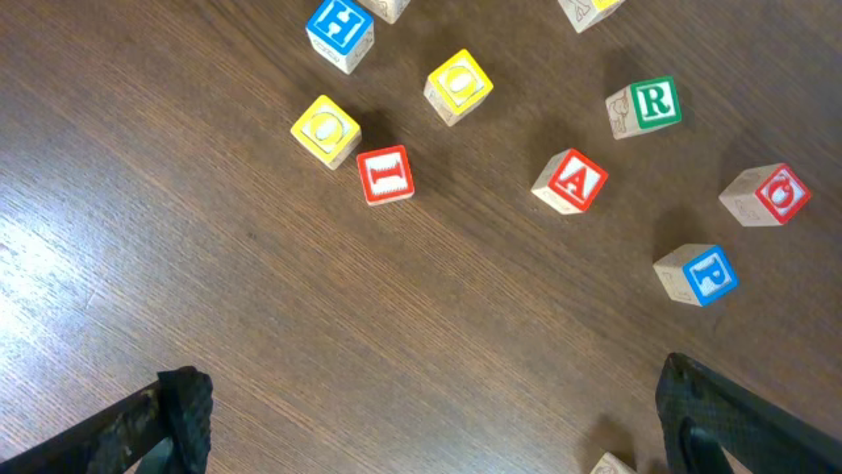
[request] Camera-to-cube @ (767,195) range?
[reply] The camera sees the cube @ (767,195) at a depth of 277 millimetres.
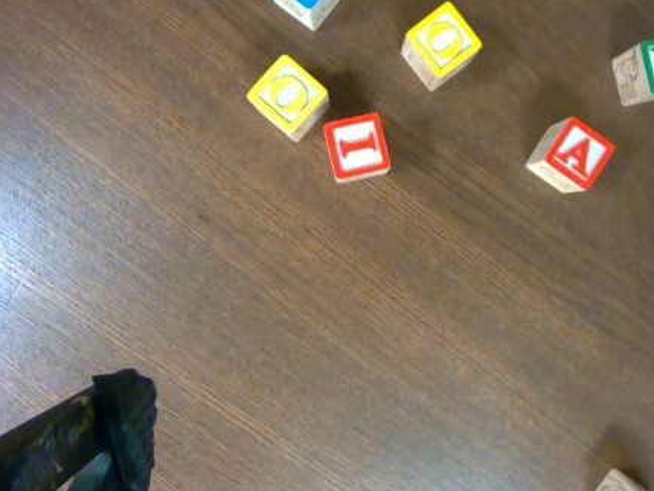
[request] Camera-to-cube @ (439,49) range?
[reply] The camera sees the cube @ (439,49) at a depth of 261 millimetres.
